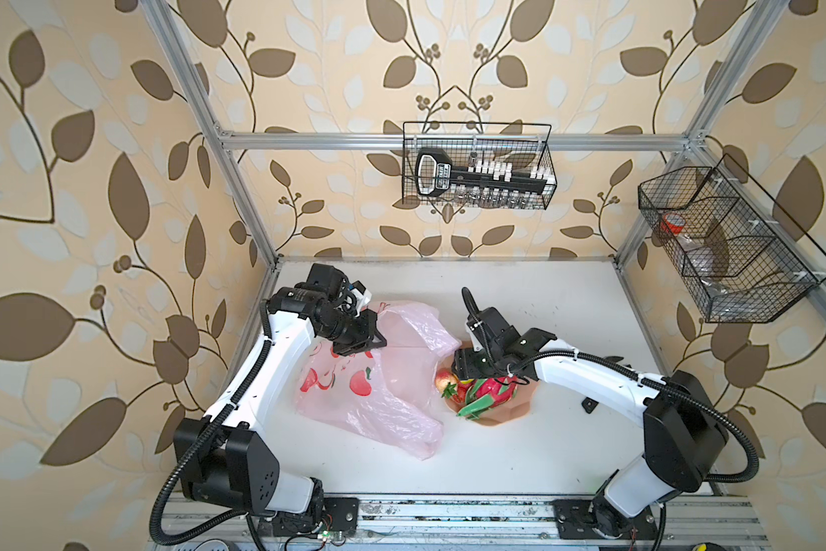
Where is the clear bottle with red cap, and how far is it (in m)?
(705, 260), 0.802 m
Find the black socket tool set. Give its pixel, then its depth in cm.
(480, 181), 85.7 cm
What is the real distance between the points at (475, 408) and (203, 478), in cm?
54.7
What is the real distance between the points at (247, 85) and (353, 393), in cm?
74.4
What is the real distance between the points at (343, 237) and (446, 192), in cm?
44.4
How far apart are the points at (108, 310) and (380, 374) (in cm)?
49.0
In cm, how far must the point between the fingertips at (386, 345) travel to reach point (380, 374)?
7.1
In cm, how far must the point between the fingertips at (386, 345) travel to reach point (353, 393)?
11.9
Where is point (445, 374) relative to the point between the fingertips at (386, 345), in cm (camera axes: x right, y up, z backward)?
13.1, -7.6, -6.4
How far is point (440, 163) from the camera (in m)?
0.832
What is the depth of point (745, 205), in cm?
74.3
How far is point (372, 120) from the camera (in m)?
0.911
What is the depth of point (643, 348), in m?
1.025
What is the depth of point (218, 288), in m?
0.979
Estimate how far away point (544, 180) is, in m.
0.840
